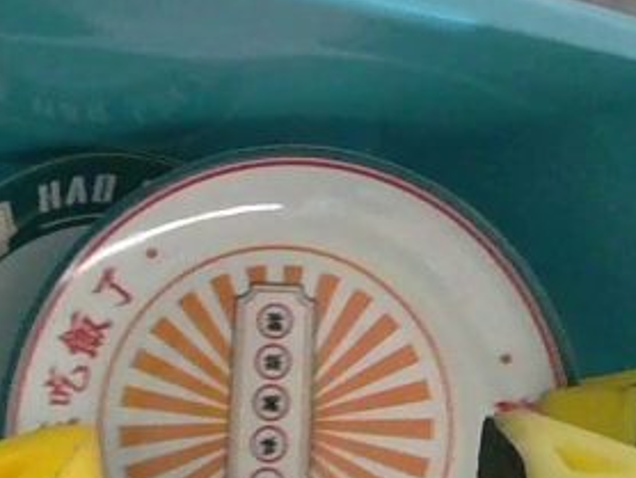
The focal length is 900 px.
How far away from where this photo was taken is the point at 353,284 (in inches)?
11.89

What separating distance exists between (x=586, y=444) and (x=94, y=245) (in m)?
0.218

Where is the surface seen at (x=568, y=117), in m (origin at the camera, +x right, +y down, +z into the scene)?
(0.095, -0.046, 0.341)

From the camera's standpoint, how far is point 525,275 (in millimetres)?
308

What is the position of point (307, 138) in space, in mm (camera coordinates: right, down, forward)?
(-4, -39, 347)

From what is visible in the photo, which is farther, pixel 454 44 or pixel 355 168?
pixel 355 168

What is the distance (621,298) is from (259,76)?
0.189 metres

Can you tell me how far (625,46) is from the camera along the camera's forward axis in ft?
0.877

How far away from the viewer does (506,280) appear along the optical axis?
12.08 inches

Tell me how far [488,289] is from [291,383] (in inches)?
2.84

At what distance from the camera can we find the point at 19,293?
0.306m

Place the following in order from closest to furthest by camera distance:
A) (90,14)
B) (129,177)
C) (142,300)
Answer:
(90,14), (142,300), (129,177)

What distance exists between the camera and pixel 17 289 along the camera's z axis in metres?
0.306

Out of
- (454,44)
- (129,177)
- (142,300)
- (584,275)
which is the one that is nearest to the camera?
(454,44)

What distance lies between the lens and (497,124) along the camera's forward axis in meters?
0.343

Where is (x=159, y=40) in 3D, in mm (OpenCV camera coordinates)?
(-38, -47, 209)

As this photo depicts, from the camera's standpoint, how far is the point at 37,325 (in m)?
0.276

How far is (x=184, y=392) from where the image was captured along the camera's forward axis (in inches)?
11.49

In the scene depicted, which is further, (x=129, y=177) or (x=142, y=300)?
(x=129, y=177)

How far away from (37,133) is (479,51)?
0.475 feet

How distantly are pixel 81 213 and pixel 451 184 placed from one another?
16.5 centimetres

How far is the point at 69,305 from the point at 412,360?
0.112 m
